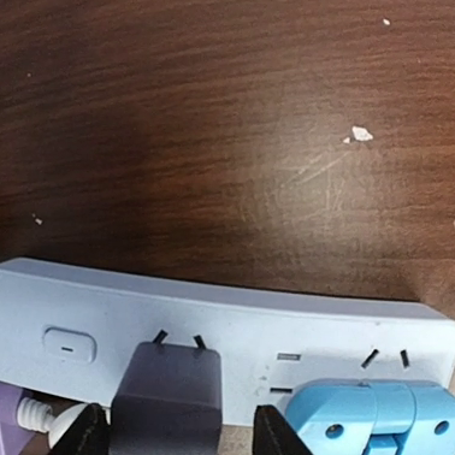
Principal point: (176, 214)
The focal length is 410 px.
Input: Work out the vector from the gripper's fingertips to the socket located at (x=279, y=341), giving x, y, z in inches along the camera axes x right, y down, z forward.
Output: 1.2, -0.5, 1.0
